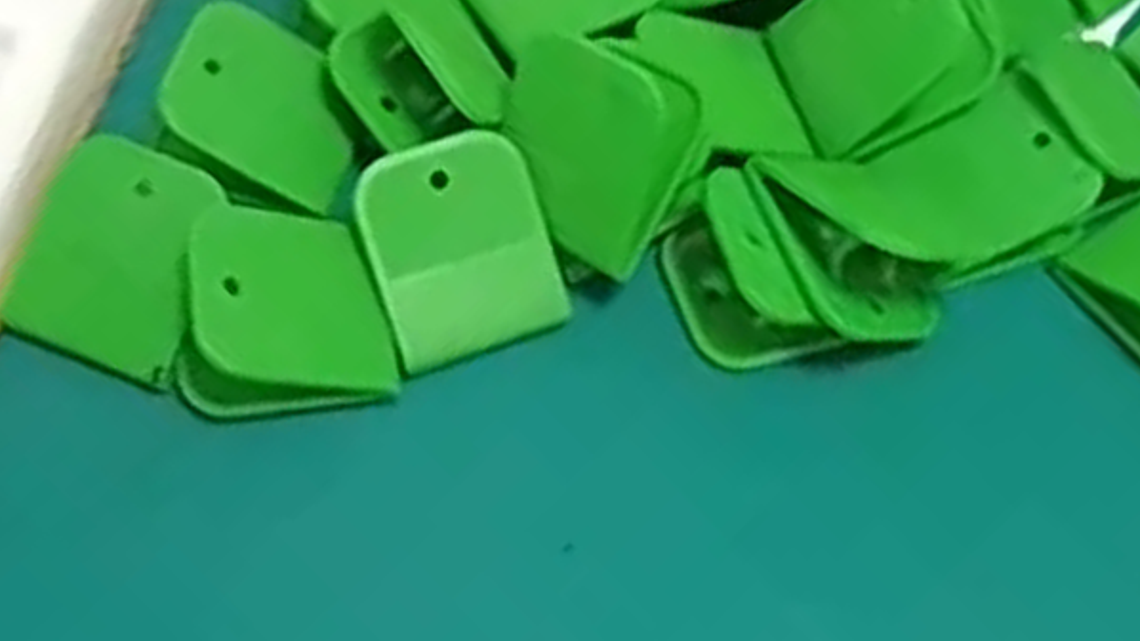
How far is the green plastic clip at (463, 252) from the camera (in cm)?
39.9
